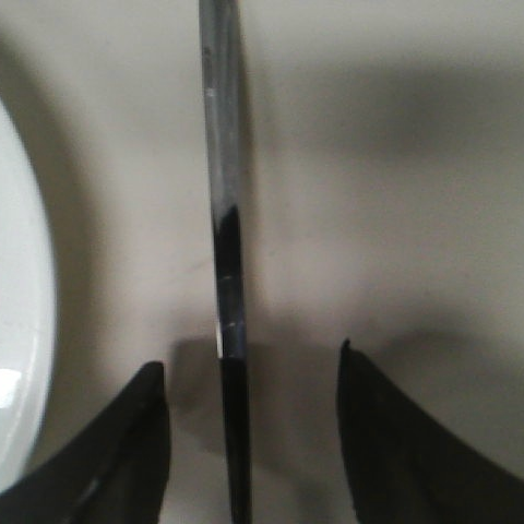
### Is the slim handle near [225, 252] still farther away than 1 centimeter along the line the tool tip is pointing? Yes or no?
yes

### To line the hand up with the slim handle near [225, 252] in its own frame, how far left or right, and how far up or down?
0.8 centimeters to the left, 2.4 centimeters up

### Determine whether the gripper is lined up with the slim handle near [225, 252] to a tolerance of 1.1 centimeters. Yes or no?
no

